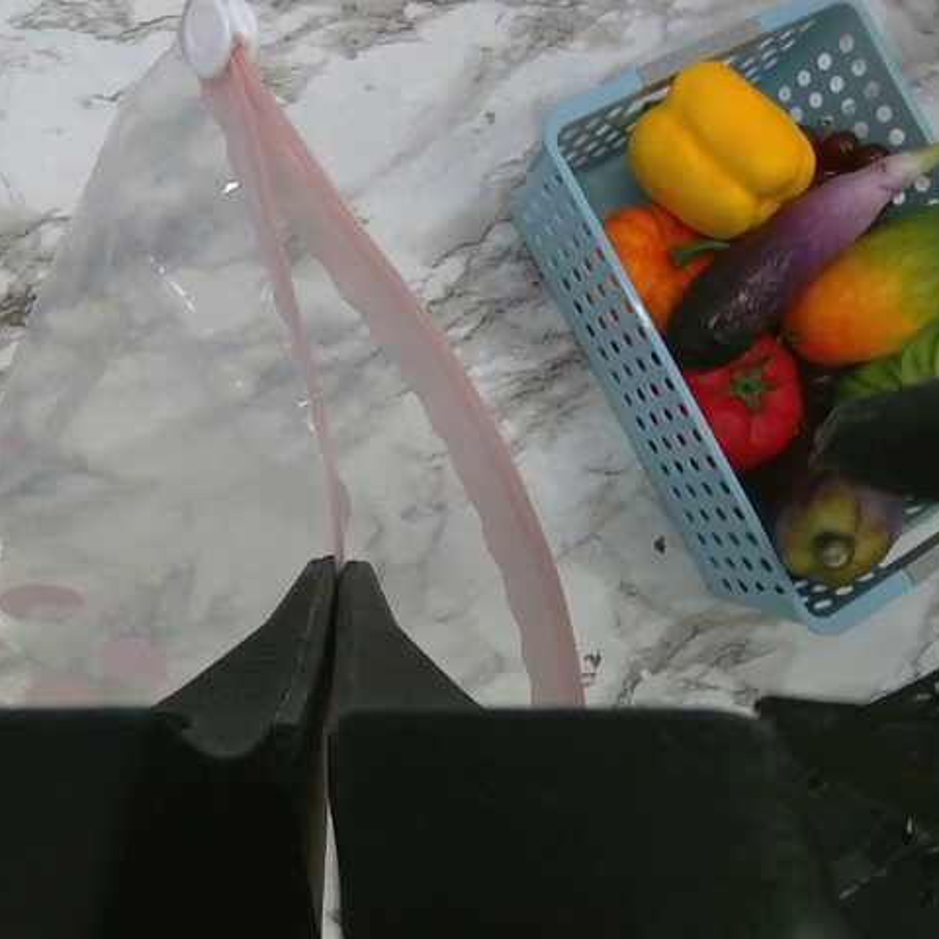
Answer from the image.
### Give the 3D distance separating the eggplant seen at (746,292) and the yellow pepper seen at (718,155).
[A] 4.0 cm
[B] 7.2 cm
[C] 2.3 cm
[B] 7.2 cm

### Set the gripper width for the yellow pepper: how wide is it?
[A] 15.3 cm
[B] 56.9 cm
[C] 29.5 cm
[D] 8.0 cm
[D] 8.0 cm

